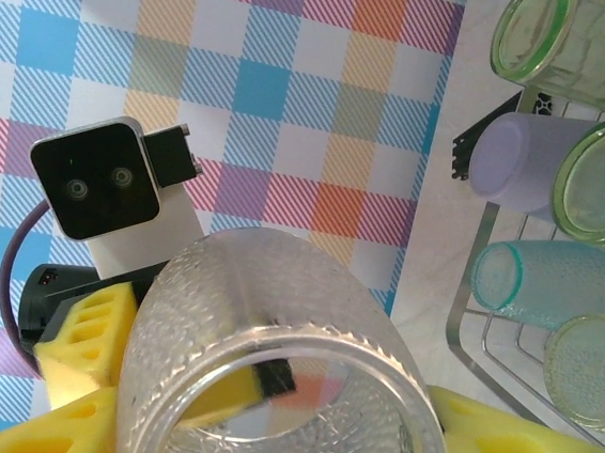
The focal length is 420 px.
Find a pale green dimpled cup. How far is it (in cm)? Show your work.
Location: (580, 198)
Edges: (580, 141), (580, 240)
Size in the image = 240 - 141 = 99 px
Actual size: about 5.0 cm
Depth = focal length * actual size / size in the image = 420 * 5.0 / 99 = 21.2 cm
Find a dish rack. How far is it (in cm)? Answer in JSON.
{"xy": [499, 349], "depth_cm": 46.4}
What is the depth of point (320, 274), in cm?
8.5
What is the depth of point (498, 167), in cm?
28.4
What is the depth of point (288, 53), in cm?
70.6
